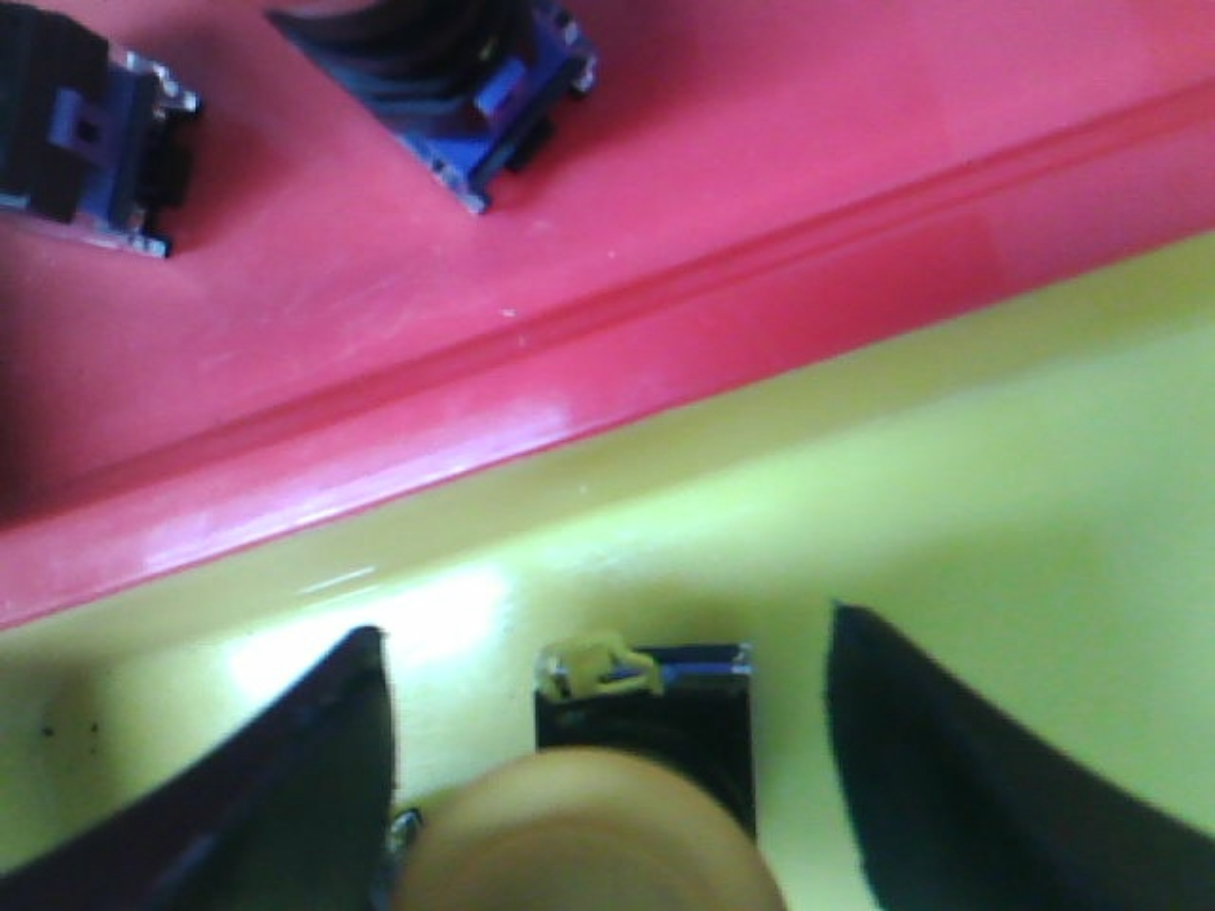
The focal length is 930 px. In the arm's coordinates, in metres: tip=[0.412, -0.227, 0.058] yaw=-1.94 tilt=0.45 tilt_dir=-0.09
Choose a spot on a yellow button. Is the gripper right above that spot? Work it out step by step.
Yellow button: pixel (591, 836)
Spot straight below the gripper: (625, 690)
Gap right in the image ≈ 0.000 m
Gap up in the image ≈ -0.006 m
Image right, in the arm's axes = (cos(yaw), sin(yaw)) = (cos(-1.94), sin(-1.94)) = (-0.361, -0.933)
Image up, in the arm's axes = (-sin(yaw), cos(yaw)) = (0.933, -0.361)
Move = gap right × image right + gap up × image up = 0.000 × (-0.361, -0.933) + (-0.006) × (0.933, -0.361) = (-0.006, 0.002) m
Target = tip + move = (0.412, -0.227) + (-0.006, 0.002) = (0.406, -0.225) m
Length of the move = √((-0.006)² + 0.002²) = 0.006 m
Lined up (within 0.02 m)? 0.006 < 0.02, so yes
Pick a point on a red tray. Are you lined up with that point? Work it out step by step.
Red tray: pixel (361, 295)
Spot straight below the gripper: (625, 690)
Gap right in the image ≈ -0.049 m
Gap up in the image ≈ 0.060 m
Image right, in the arm's axes = (cos(yaw), sin(yaw)) = (cos(-1.94), sin(-1.94)) = (-0.361, -0.933)
Image up, in the arm's axes = (-sin(yaw), cos(yaw)) = (0.933, -0.361)
Move = gap right × image right + gap up × image up = -0.049 × (-0.361, -0.933) + 0.060 × (0.933, -0.361) = (0.074, 0.024) m
Target = tip + move = (0.412, -0.227) + (0.074, 0.024) = (0.486, -0.203) m
Length of the move = √(0.074² + 0.024²) = 0.078 m
Lined up (within 0.02 m)? 0.078 ≥ 0.02, so no
